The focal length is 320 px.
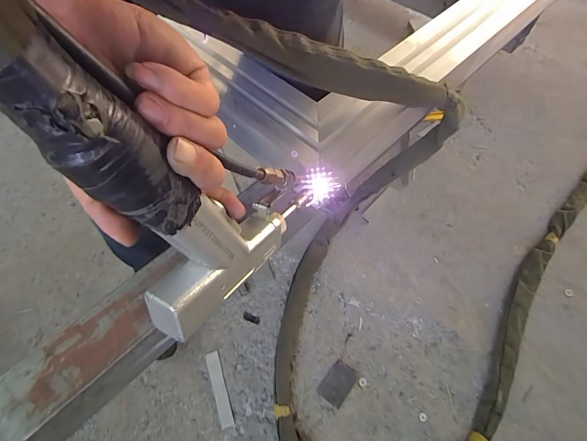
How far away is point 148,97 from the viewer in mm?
159

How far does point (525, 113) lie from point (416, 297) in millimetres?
835

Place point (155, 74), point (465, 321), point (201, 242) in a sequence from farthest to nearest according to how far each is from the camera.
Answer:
point (465, 321) → point (201, 242) → point (155, 74)

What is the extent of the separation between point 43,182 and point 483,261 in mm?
1364

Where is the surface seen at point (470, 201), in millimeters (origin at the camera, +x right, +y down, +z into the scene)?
(525, -56, 964)

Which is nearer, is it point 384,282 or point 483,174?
point 384,282

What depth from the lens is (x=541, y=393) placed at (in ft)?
2.441

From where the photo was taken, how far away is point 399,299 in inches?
32.65

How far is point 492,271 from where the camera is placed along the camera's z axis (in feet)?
2.837

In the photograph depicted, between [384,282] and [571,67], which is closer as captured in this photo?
[384,282]

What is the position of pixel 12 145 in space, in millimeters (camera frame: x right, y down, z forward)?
(-1047, -277, 1207)

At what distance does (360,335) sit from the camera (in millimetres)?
803

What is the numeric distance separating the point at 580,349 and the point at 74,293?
1.284 m

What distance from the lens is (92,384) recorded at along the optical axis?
35.8cm

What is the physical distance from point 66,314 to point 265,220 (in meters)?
0.804

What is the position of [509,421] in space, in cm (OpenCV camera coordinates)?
(48.2, 44.7, 72.2)

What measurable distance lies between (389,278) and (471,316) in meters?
0.215

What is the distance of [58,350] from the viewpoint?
1.224ft

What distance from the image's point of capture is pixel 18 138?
1.230 metres

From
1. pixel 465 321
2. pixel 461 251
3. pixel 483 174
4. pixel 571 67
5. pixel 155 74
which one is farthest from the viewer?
pixel 571 67

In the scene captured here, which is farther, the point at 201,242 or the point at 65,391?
the point at 65,391

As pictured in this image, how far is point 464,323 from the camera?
2.636 ft

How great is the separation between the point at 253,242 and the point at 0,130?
1524mm
